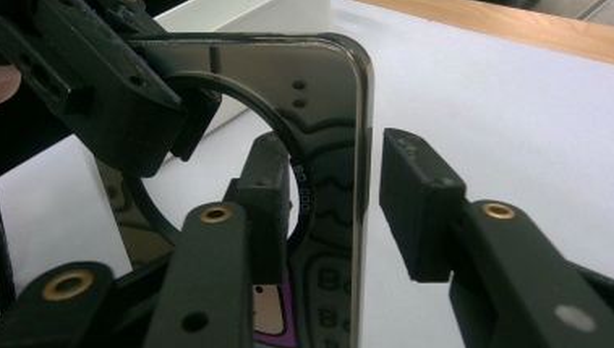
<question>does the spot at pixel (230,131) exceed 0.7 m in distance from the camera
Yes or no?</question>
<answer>No</answer>
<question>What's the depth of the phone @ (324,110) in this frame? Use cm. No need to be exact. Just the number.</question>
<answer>8</answer>
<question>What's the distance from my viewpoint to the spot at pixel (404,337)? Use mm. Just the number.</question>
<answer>199</answer>
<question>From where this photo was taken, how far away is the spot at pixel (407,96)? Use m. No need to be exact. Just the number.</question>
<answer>0.34</answer>
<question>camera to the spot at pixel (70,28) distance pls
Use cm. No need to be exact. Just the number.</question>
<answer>7</answer>
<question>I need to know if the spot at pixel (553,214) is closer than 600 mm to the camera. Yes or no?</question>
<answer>Yes</answer>
